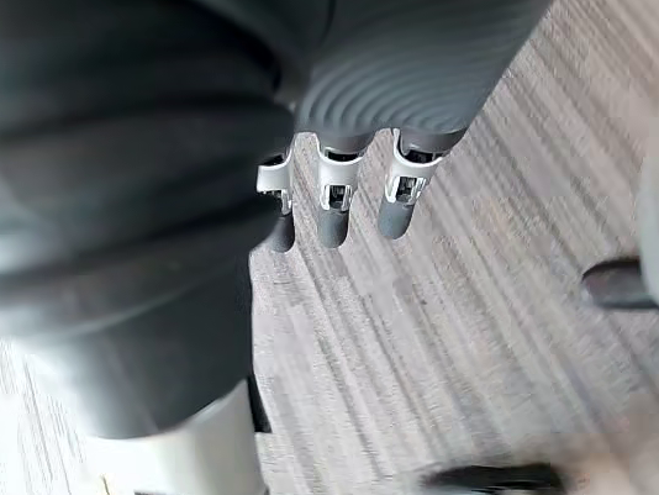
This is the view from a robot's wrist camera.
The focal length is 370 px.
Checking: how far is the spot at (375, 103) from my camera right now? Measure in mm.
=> 81mm
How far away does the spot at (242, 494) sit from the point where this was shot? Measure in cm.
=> 7.0cm
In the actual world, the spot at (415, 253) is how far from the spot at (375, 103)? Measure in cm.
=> 56.2cm
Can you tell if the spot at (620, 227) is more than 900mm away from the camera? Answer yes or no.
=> no
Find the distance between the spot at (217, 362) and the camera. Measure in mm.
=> 64mm
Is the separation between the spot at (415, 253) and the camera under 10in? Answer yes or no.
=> no
